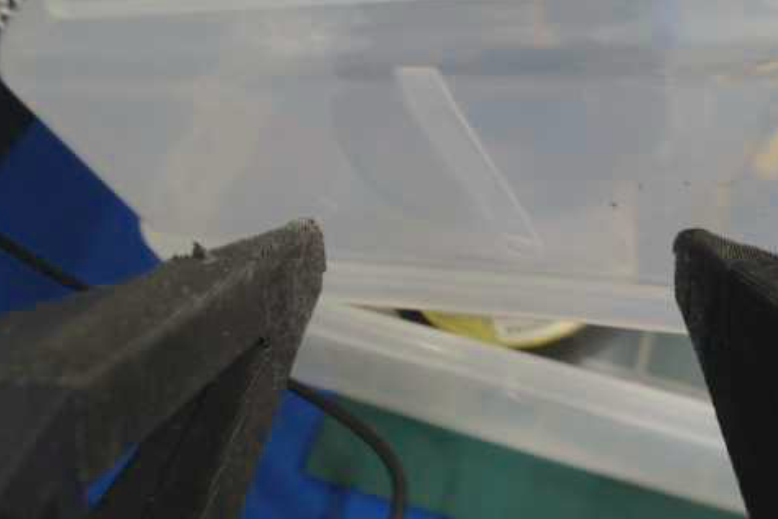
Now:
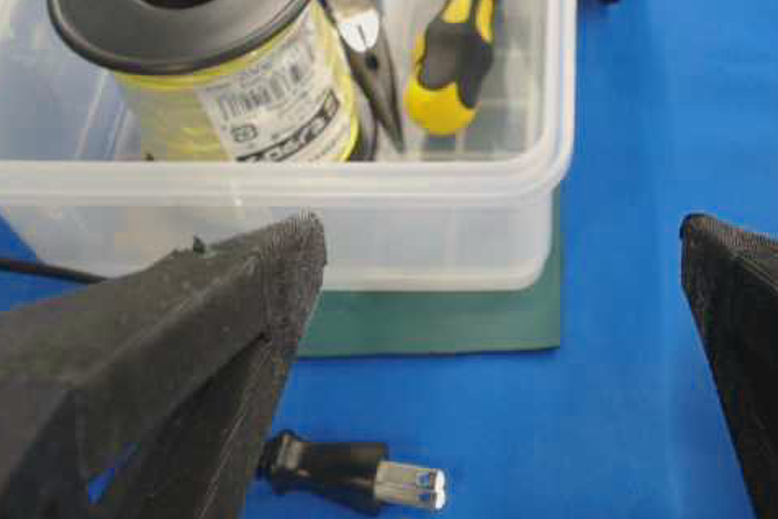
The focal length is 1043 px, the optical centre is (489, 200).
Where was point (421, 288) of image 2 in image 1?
[672, 492]
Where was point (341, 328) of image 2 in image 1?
[572, 514]
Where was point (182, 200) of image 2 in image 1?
[452, 373]
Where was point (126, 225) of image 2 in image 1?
[375, 367]
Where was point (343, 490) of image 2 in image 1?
out of view
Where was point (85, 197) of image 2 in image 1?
[345, 343]
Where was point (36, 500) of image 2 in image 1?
on the gripper
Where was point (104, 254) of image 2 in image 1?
[334, 374]
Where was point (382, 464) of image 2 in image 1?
out of view
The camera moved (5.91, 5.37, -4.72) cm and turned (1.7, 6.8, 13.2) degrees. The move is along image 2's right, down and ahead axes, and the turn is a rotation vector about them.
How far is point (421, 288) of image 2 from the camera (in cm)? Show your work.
Same point in image 1: (672, 492)
Lens distortion: small
With the camera's turn undone = (672, 492) rotated by (-1.7, -6.8, -13.2) degrees = (613, 485)
Parallax in y = 485 - 288 = 197 px
Pixels from centre = 485 - 200 = 285 px
Depth = (focal length * move down - pixels from centre * move ahead) / parallax = (1043 * 5.37 - 285 * (-4.72)) / 197 = (5600.91 - (-1345.2)) / 197 = 6946.11 / 197 = 35.3 cm
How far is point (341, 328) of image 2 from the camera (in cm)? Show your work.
Same point in image 1: (572, 514)
Lens distortion: small
With the camera's turn undone = (572, 514) rotated by (-1.7, -6.8, -13.2) degrees = (523, 532)
Parallax in y = 532 - 328 = 204 px
Pixels from centre = 532 - 200 = 332 px
Depth = (focal length * move down - pixels from centre * move ahead) / parallax = (1043 * 5.37 - 332 * (-4.72)) / 204 = (5600.91 - (-1567.04)) / 204 = 7167.95 / 204 = 35.1 cm
